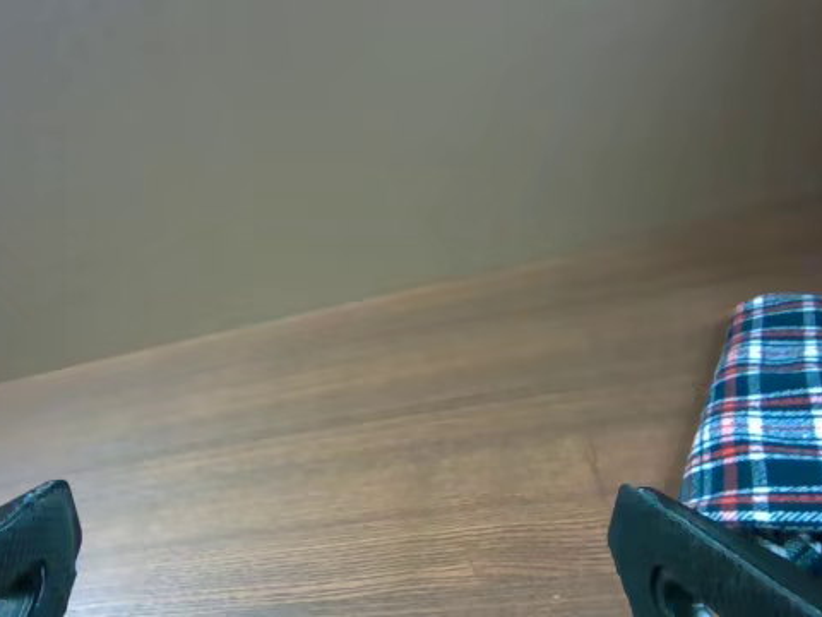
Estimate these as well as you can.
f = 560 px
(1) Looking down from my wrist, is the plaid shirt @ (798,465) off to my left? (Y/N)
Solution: N
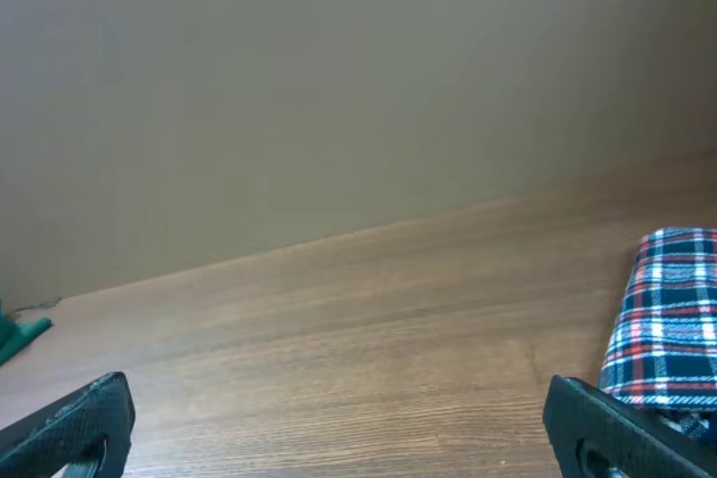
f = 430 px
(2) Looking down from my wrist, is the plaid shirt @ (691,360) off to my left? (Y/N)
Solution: N
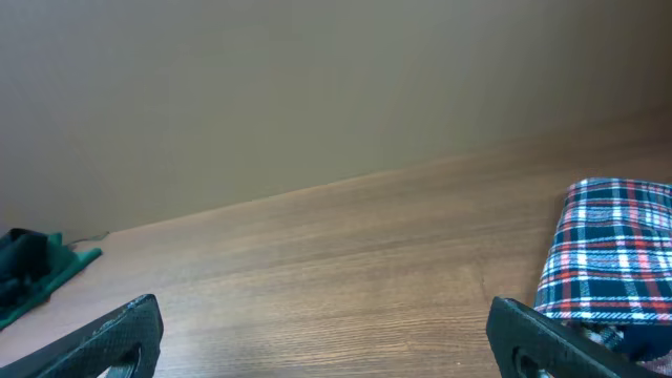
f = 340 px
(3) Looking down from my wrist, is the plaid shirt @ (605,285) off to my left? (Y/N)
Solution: N
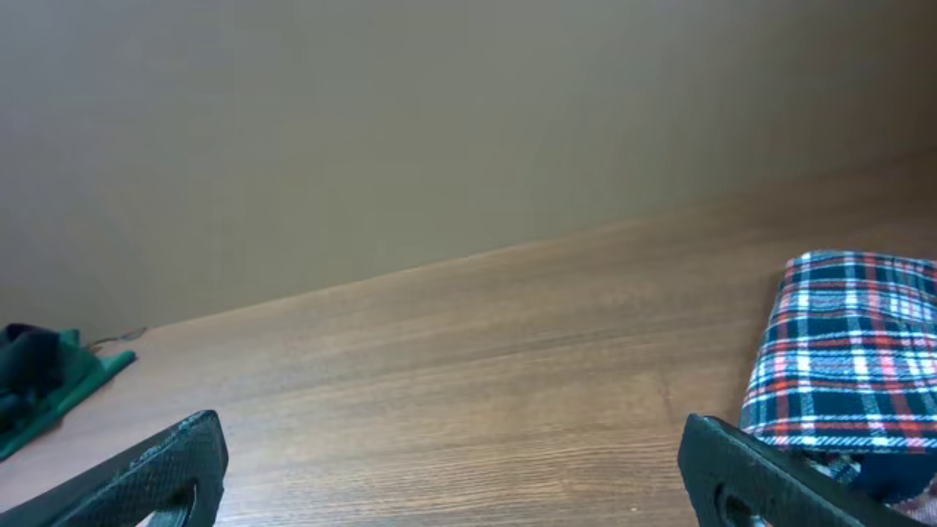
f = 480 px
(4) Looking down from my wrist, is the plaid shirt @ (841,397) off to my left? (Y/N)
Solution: N
